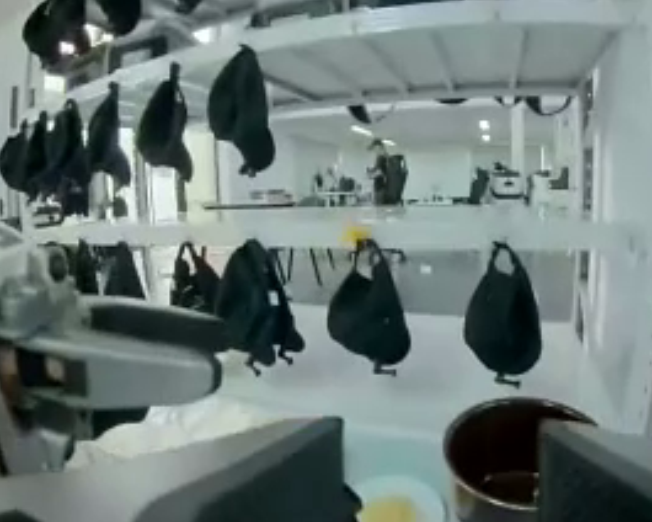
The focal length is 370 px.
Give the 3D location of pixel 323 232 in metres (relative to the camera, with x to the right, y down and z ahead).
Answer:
(-0.006, -0.058, 0.776)

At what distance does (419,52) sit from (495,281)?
59.2 cm

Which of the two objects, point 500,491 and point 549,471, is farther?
point 500,491

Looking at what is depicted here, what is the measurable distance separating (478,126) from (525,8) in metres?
5.35

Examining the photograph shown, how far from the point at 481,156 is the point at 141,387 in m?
5.96

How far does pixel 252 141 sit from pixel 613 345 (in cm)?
117.9

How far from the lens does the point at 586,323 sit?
3.319ft

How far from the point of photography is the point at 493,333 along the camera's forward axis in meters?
0.60

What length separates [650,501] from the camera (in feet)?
0.13

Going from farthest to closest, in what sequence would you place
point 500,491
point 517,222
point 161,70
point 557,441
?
point 161,70 > point 517,222 > point 500,491 > point 557,441

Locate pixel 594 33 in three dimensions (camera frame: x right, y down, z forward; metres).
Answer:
(0.500, -0.462, 0.528)

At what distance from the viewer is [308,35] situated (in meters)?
0.72

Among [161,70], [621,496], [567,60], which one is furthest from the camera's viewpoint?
[161,70]

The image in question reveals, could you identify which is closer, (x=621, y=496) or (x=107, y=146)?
(x=621, y=496)

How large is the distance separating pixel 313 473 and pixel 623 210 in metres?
1.17

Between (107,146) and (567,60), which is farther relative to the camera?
(107,146)

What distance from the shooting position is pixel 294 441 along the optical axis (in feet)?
0.27

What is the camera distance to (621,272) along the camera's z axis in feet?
2.90

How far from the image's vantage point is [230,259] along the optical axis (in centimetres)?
84.7

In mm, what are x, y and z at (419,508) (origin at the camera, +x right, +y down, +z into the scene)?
(114, 360, 473)

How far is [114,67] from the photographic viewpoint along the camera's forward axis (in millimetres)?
1204

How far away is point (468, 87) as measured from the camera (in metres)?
1.10

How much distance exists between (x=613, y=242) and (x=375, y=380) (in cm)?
62.7
